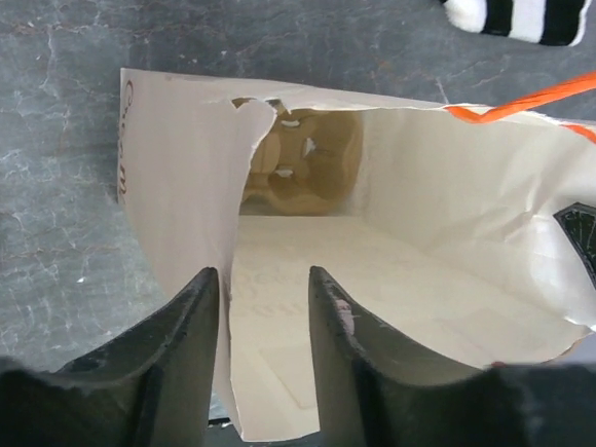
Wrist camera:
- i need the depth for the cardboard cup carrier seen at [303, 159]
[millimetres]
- About 410 millimetres
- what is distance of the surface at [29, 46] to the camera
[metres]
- About 0.298 metres
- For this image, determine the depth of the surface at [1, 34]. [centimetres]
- About 28.8 centimetres
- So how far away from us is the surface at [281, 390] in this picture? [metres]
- About 0.187 metres
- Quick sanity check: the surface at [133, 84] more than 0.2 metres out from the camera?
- Yep
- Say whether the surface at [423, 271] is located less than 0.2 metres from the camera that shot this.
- Nope
